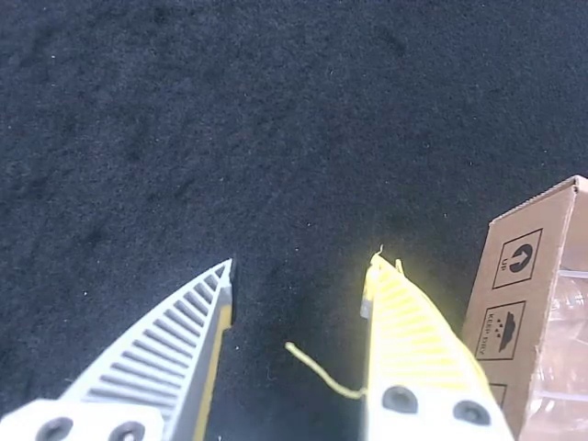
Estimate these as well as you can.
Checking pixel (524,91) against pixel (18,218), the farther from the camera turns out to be pixel (524,91).
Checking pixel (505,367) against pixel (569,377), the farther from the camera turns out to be pixel (569,377).
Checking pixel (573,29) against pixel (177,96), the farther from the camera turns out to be pixel (573,29).
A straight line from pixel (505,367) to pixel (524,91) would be sixteen centimetres long.
